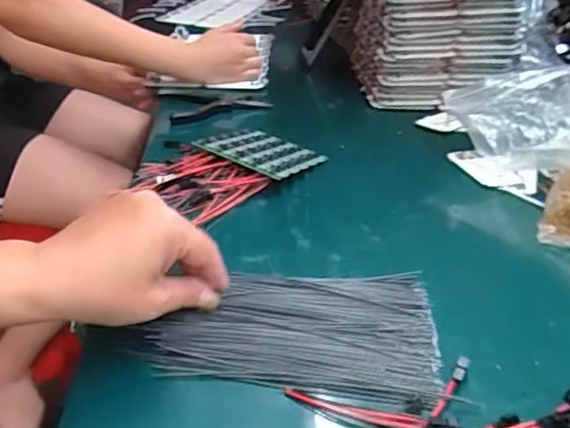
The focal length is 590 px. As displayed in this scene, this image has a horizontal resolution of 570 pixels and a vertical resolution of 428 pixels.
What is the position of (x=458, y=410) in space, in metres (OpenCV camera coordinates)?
(0.105, 0.117, 0.374)

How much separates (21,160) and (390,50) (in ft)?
1.987

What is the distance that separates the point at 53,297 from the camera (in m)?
0.330

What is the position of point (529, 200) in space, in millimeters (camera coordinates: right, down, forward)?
(256, -16, 628)

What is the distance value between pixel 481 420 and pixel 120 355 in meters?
0.226

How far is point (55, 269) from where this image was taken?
1.088 feet

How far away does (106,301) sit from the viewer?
1.127 ft

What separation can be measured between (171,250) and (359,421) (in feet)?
0.493

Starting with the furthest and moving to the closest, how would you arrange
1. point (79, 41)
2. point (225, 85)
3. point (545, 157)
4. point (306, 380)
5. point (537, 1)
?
point (537, 1)
point (225, 85)
point (79, 41)
point (545, 157)
point (306, 380)

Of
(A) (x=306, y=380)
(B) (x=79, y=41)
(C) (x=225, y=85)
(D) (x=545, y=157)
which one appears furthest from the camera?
(C) (x=225, y=85)

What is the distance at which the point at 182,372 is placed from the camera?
1.248 ft

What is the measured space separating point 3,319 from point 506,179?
1.701 feet

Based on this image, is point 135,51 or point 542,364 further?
point 135,51

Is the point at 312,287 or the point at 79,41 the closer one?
the point at 312,287

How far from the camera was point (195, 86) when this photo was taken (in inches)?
33.68

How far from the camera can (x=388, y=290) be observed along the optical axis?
45.6 centimetres

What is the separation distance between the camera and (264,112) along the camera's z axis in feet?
2.642

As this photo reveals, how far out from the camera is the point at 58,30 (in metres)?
0.767

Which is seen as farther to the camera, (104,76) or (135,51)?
(104,76)

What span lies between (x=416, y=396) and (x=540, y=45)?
0.765m

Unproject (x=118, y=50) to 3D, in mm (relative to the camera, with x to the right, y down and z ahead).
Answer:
(-236, -232, 801)

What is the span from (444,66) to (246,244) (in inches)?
17.92

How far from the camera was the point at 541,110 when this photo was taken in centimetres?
64.9
